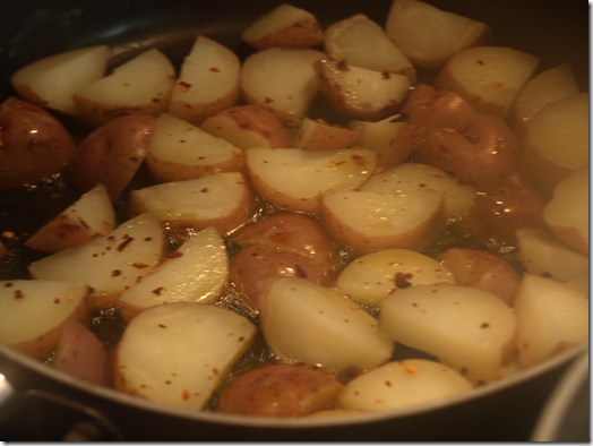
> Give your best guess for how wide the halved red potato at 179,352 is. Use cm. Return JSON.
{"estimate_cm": 3.9}
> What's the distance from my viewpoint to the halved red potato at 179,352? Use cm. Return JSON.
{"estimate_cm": 30.0}
